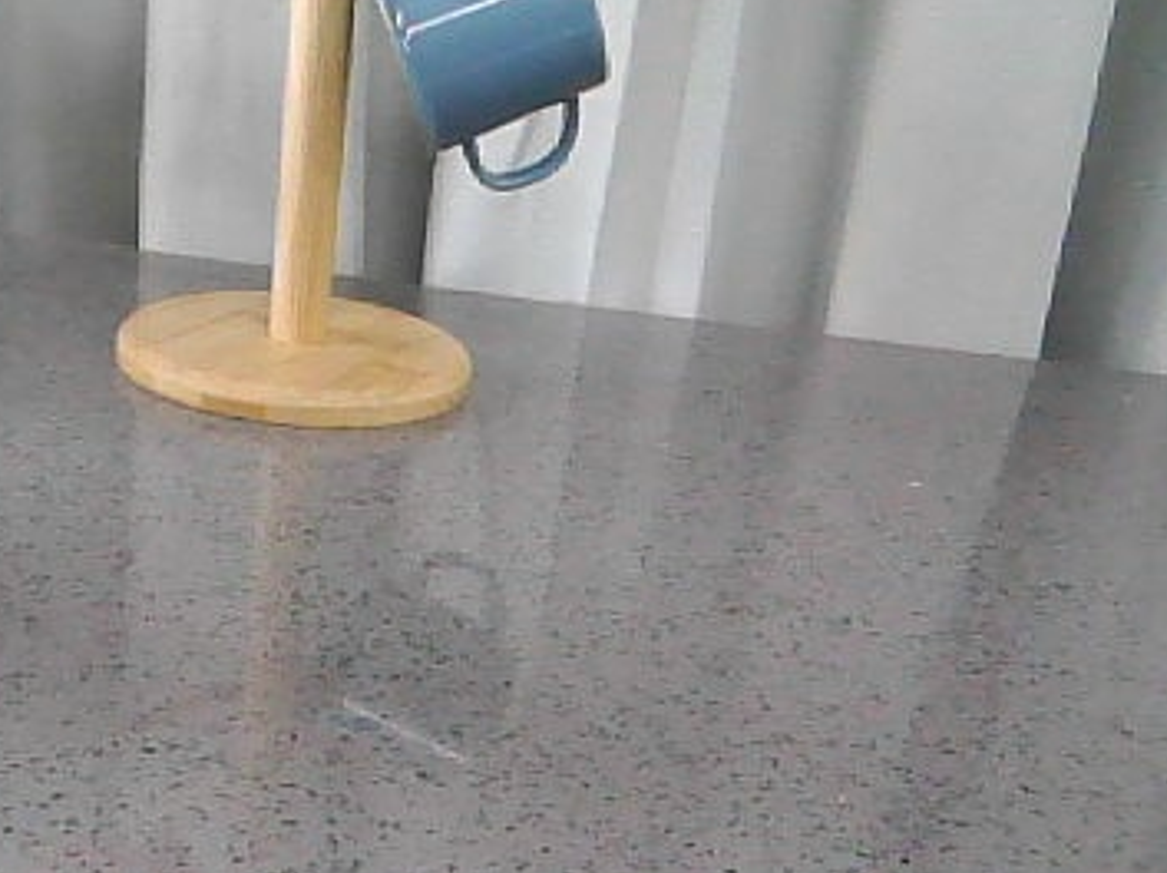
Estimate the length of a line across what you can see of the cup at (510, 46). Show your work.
True size: about 6.9 cm
Edges: (406, 81), (601, 17)
Size in the image = sqrt((601 - 406)^2 + (81 - 17)^2) = 205 px
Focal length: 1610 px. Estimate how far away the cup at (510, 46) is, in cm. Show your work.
Depth = focal length * true size / size in the image = 1610 * 6.9 / 205 = 54.2 cm
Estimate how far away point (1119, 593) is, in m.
0.488
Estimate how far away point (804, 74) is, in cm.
69.5
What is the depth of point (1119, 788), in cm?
38.0
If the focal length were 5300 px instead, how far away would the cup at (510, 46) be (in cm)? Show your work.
Depth = focal length * true size / size in the image = 5300 * 6.9 / 205 = 178.4 cm
